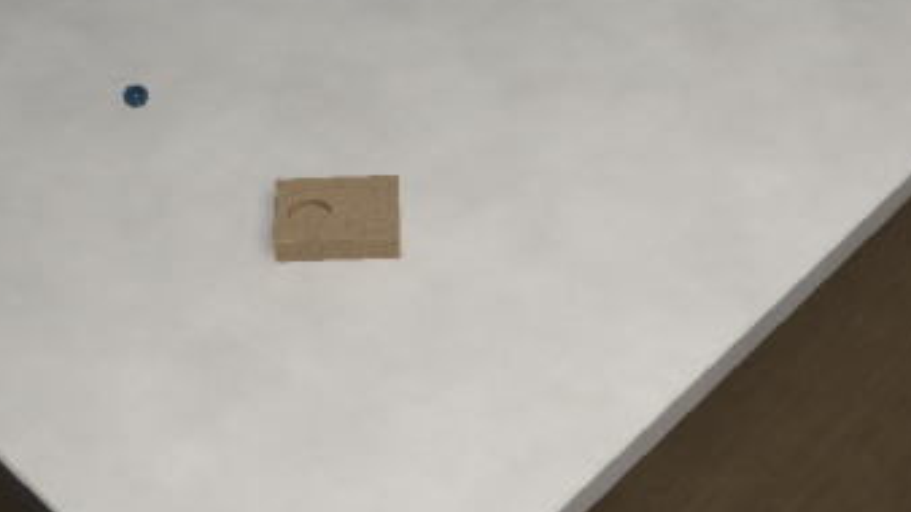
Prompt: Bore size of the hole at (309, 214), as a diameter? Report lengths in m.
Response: 0.024

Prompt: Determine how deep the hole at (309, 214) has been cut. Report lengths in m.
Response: 0.005

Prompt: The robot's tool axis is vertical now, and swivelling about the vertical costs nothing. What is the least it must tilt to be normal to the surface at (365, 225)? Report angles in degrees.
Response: 2

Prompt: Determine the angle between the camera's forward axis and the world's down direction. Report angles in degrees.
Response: 42

